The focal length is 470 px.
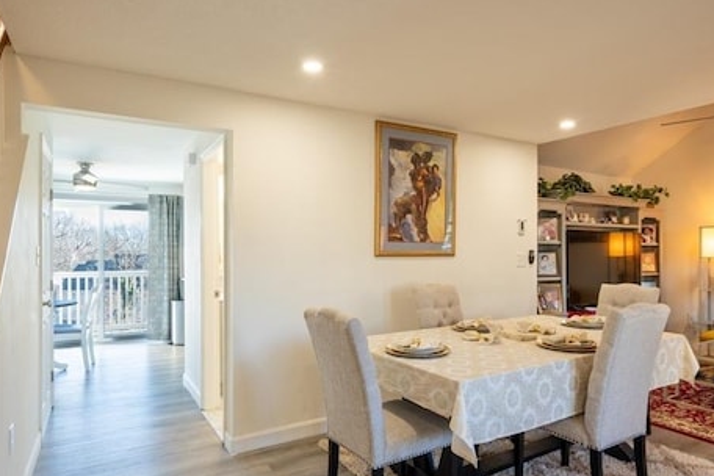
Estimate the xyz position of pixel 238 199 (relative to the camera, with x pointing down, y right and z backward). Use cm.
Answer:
(-25, -78, -316)

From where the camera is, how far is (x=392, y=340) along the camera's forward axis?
2.65m

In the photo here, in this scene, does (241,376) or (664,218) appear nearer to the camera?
(241,376)

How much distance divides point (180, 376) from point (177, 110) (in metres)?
3.08

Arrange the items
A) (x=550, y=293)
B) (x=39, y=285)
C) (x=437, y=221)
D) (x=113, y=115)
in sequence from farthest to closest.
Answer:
(x=550, y=293)
(x=437, y=221)
(x=39, y=285)
(x=113, y=115)

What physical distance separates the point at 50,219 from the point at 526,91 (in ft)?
12.7

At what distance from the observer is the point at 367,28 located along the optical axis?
231 centimetres

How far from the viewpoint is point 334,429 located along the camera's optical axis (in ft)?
7.38

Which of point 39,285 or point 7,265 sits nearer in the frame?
point 7,265

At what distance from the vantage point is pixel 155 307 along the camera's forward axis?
22.9 feet

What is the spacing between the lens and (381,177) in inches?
148

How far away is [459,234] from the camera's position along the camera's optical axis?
4.19 metres

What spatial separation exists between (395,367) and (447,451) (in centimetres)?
48

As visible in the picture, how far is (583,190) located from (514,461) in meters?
3.71

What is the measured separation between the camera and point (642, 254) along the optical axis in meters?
6.14

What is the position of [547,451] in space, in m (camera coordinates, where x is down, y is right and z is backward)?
(1.19, 1.06, -2.58)

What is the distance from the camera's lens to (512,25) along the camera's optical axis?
228 centimetres

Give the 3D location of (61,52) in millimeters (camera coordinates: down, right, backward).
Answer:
(-978, -1558, -2575)

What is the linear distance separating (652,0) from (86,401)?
482 cm

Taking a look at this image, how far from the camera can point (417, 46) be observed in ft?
8.25

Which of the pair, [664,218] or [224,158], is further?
[664,218]

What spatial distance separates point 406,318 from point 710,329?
13.5ft

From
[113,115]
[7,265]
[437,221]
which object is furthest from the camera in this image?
[437,221]
